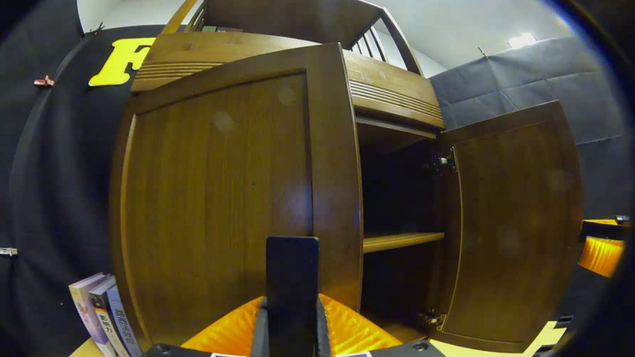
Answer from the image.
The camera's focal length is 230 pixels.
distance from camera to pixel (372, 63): 0.386m
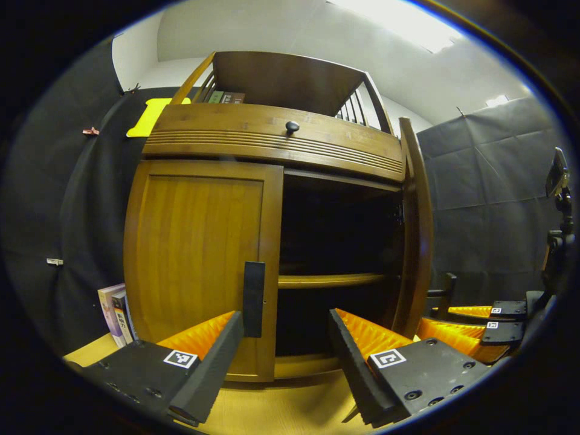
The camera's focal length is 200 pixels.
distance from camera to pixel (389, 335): 0.090m
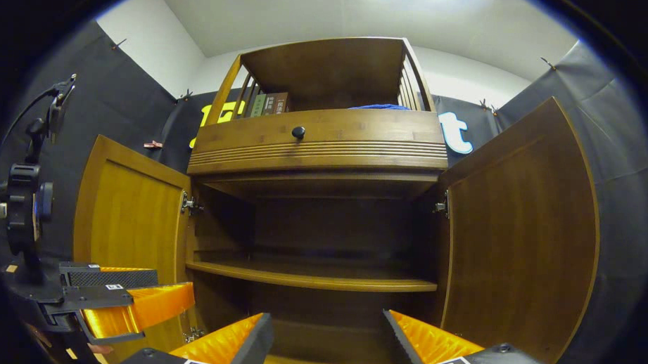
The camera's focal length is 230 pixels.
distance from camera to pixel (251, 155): 0.454m
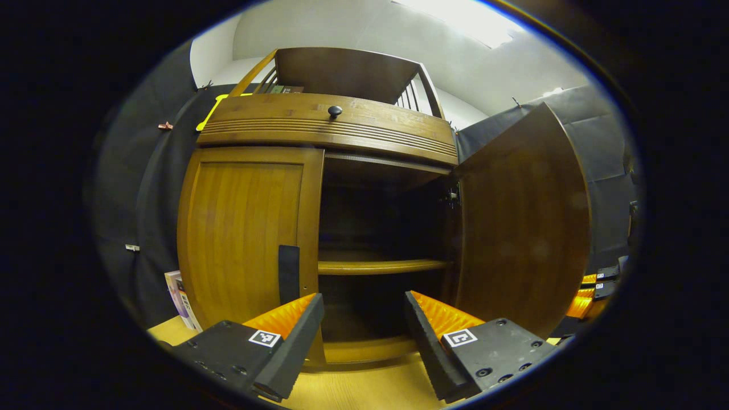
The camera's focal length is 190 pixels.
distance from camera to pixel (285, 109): 0.290m
